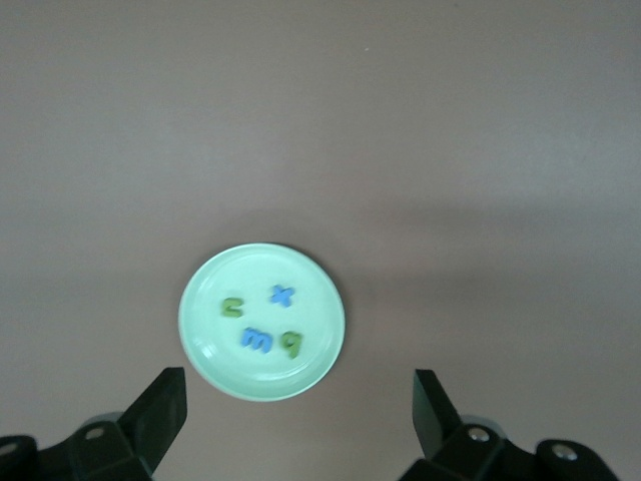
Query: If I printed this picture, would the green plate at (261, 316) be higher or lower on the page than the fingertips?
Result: higher
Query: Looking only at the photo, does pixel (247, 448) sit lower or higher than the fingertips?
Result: lower
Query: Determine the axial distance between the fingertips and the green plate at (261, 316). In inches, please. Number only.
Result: 12.7
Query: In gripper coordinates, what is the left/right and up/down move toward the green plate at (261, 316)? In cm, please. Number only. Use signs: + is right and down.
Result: [-6.8, 5.6]
